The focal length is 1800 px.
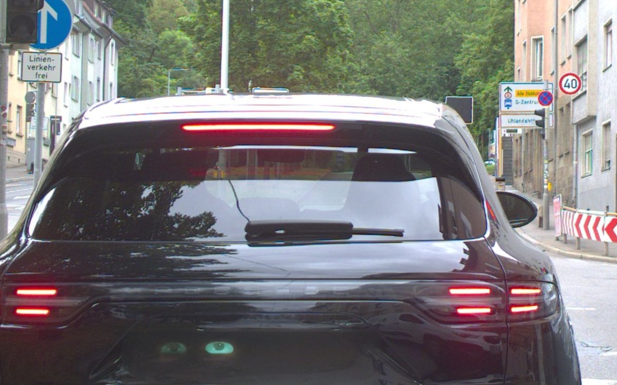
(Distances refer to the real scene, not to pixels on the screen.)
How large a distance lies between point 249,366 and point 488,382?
2.14ft

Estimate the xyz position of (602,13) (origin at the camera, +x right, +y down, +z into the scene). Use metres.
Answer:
(8.35, -5.05, 50.85)

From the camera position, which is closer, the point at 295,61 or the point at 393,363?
the point at 393,363

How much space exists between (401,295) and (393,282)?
2.8 inches

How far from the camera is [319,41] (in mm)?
60221

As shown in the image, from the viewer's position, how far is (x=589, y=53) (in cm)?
5370

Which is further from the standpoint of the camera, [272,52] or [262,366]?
[272,52]

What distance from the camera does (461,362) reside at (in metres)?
4.89

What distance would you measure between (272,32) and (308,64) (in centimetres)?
358

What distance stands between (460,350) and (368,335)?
1.27ft

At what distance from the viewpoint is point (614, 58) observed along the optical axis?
49.8m

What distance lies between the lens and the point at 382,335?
4805 millimetres

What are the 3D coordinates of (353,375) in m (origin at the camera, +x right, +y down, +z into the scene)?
(0.12, 0.49, 4.89)

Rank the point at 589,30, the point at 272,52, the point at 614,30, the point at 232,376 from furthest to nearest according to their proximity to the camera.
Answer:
1. the point at 272,52
2. the point at 589,30
3. the point at 614,30
4. the point at 232,376

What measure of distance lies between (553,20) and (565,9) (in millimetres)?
1180

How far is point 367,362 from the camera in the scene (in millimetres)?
4877

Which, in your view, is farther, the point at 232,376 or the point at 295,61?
the point at 295,61

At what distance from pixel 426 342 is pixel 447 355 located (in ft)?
0.22

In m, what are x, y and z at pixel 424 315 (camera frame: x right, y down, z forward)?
(0.31, 0.33, 4.86)

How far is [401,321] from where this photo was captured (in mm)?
4970

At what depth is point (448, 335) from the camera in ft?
16.0

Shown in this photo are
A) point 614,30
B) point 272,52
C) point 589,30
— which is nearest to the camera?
point 614,30

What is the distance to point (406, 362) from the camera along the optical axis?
4.96 metres
